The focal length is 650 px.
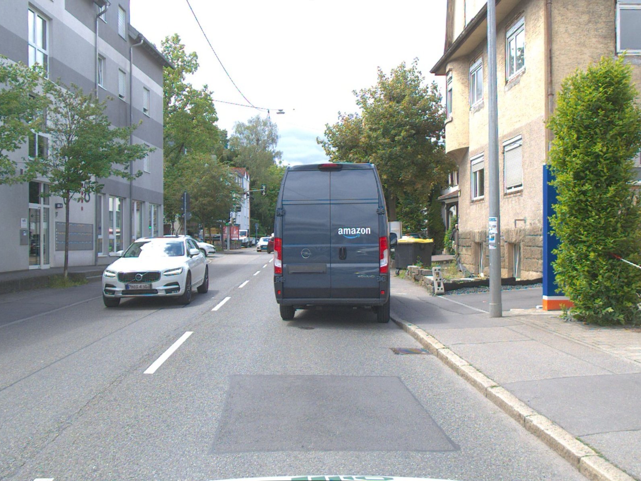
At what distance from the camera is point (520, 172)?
18.9 m

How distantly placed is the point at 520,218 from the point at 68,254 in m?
16.5

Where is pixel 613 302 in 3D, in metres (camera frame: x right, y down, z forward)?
(4.27, 0.85, 9.54)

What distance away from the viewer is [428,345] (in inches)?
365

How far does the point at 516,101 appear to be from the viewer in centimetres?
1908

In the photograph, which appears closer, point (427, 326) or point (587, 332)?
point (587, 332)

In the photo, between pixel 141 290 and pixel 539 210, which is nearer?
pixel 141 290

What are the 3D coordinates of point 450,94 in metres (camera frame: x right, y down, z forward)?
(5.07, -5.44, 25.41)

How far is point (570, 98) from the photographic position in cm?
977

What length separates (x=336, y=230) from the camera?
35.8ft

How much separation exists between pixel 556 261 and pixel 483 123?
11.8 meters

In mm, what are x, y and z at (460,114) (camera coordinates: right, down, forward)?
(5205, -4502, 24224)

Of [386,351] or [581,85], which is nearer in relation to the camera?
[386,351]

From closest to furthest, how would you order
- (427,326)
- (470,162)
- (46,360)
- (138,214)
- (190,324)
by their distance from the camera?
(46,360)
(427,326)
(190,324)
(470,162)
(138,214)

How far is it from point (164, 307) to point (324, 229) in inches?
213

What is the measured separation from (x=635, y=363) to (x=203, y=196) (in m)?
48.1

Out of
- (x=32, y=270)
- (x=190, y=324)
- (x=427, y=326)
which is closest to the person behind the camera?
(x=427, y=326)

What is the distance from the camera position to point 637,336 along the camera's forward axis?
8.53 meters

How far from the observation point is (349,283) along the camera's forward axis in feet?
35.7

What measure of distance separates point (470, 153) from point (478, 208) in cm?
215

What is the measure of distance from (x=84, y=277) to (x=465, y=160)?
14189mm

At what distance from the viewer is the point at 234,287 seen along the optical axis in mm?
19662

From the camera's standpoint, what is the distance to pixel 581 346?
26.1 feet
